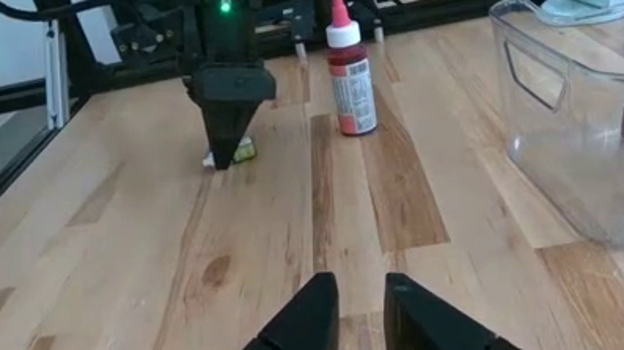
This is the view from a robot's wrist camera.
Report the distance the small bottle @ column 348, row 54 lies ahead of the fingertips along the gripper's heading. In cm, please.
34.9 cm
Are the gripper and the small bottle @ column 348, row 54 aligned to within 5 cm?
yes
